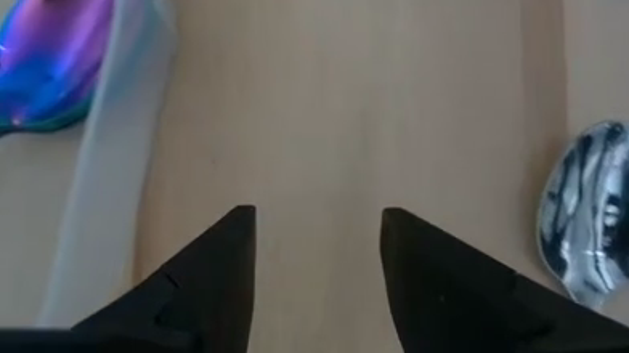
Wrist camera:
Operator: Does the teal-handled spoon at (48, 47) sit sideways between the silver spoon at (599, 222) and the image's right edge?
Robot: no
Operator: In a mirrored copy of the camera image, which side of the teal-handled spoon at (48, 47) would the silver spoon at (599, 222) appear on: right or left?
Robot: left
